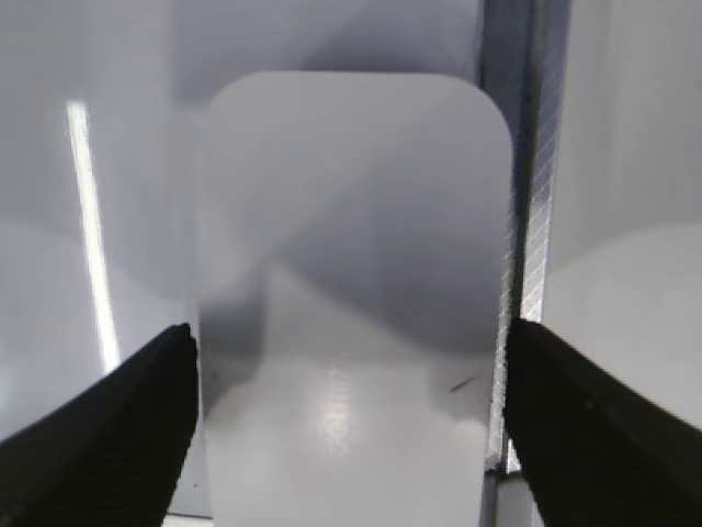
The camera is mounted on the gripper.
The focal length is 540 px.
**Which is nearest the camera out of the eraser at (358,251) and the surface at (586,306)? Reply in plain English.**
From the camera's viewpoint, the closer of the eraser at (358,251) and the surface at (586,306) is the eraser at (358,251).

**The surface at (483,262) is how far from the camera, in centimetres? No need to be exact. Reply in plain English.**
Along the camera's viewing axis, the surface at (483,262) is 10 centimetres out.

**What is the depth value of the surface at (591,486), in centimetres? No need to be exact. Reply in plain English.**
The z-distance from the camera to the surface at (591,486) is 8 centimetres.

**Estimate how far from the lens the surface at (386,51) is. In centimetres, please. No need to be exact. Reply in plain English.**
The surface at (386,51) has a depth from the camera of 12 centimetres.

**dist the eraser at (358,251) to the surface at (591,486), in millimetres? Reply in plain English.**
distance from the eraser at (358,251) to the surface at (591,486) is roughly 55 millimetres

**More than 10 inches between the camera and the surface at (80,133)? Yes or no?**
No

